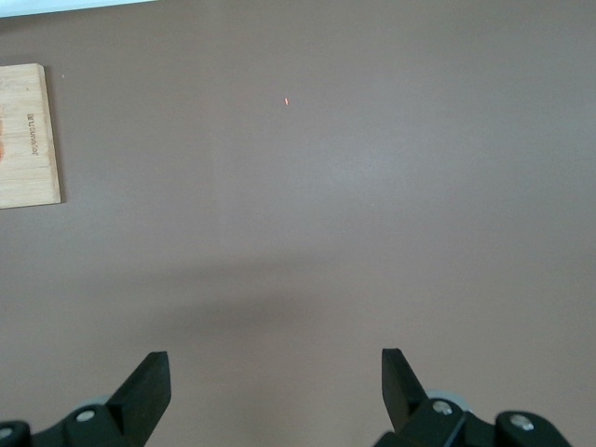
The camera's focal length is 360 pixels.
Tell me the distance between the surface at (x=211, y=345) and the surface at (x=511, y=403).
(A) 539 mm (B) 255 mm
A
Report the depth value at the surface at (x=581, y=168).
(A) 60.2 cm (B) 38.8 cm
A
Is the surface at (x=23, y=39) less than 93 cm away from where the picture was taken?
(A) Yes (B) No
A
